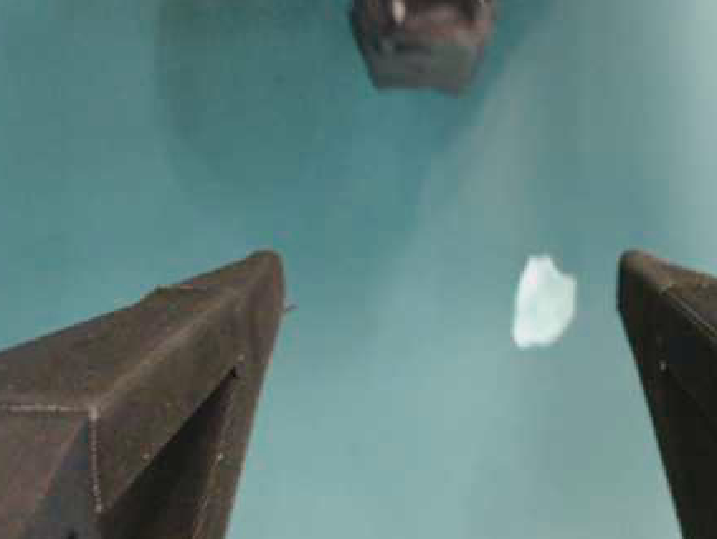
Let me know whether the small white scrap located at (x=544, y=301) exceeds 2.8 centimetres in width. Write 1 for yes and 0 for no.
0
Estimate the distance between the camera and the small white scrap located at (x=544, y=301). I need it in cm. Just the number.
21.0
What's the physical length of the small white scrap located at (x=544, y=301), in cm? Just the number.
1.8
